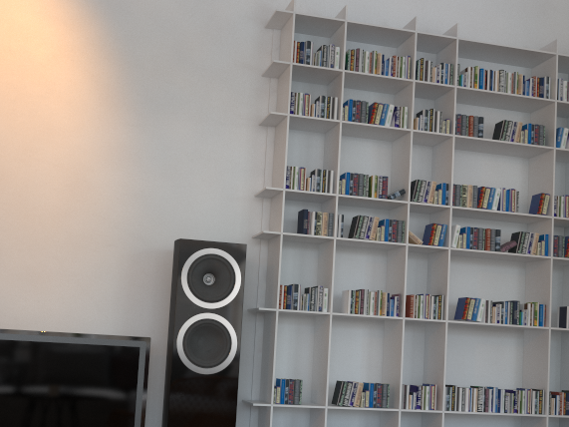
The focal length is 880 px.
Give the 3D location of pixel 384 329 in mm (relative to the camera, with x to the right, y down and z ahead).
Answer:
(461, 537, 4047)

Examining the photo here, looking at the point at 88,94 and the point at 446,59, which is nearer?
the point at 88,94

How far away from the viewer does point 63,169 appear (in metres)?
3.79

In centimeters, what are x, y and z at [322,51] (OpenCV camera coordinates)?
(17, -71, 393)

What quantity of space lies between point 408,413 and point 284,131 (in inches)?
55.5

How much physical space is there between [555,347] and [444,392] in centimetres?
76

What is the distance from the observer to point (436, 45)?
419 cm

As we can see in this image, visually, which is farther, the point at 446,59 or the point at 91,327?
the point at 446,59

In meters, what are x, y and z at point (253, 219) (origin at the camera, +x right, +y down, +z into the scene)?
(-0.14, 0.03, 3.96)

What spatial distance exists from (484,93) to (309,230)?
1.08m

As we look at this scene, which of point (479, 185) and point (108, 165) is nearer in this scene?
point (108, 165)

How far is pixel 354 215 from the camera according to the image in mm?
4089

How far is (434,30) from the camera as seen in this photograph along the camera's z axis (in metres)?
4.32

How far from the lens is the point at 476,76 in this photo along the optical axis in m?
4.11

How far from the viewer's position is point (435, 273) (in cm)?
405

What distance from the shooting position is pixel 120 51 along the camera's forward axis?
3.92 metres

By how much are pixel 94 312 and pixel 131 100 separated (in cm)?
94

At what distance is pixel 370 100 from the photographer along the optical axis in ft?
13.7

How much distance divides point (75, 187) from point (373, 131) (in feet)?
4.39

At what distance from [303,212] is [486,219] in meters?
1.00

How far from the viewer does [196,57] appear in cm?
400
